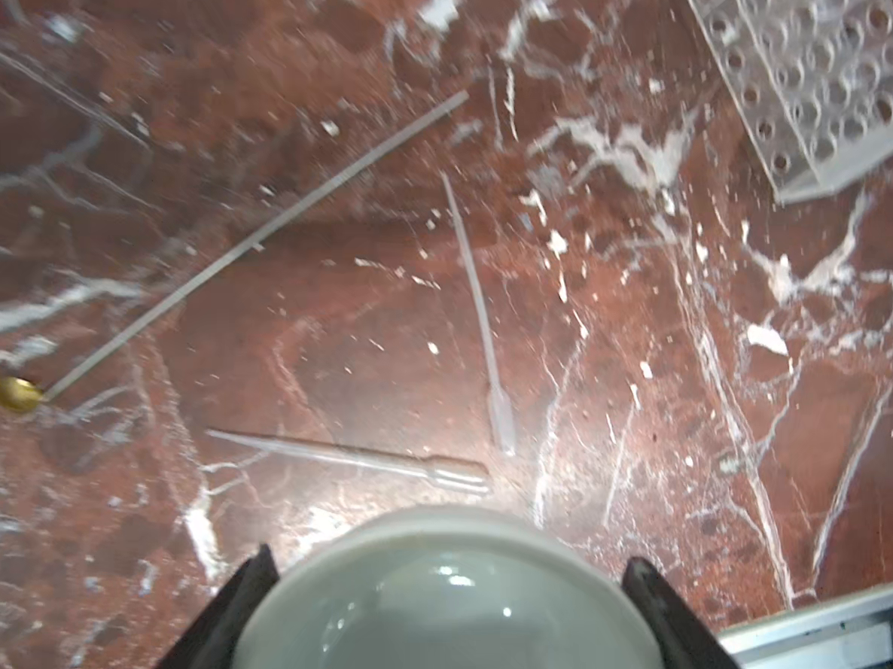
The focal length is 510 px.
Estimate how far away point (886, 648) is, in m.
0.305
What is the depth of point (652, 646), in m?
0.076
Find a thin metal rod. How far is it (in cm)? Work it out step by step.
Location: (444, 109)
Opposite edges: (44, 394), (465, 90)
Apparent size = √((465 - 44)² + (394 - 90)²) = 519 px
Real size ≈ 24.2 cm
Depth = focal length × real size / apparent size = 510 × 24.2 / 519 = 23.8 cm
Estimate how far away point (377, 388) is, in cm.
25.8
